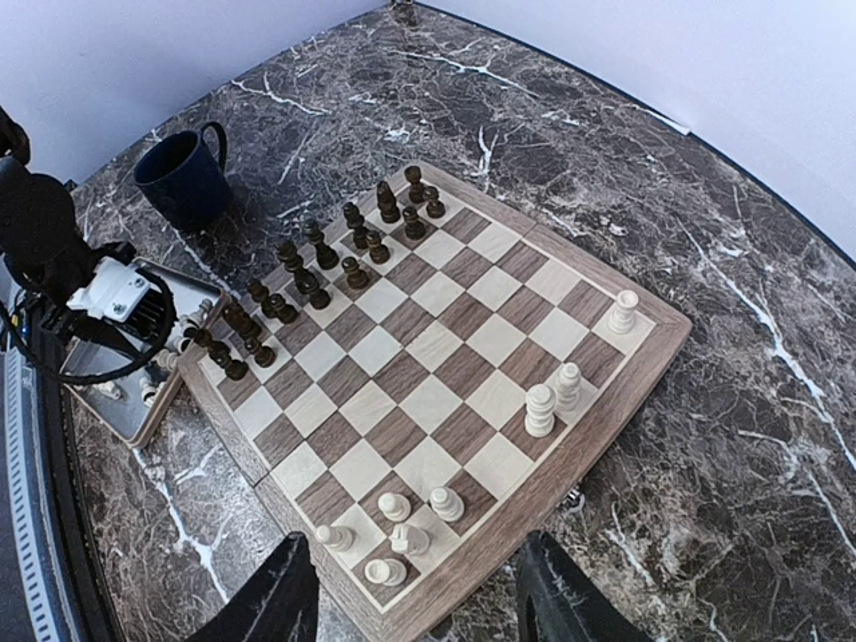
Getting the TCP in line with the dark blue mug at pixel column 179, row 177 takes 24.0 cm left and 4.4 cm up.
The board at pixel column 393, row 388 is positioned to the gripper's left.
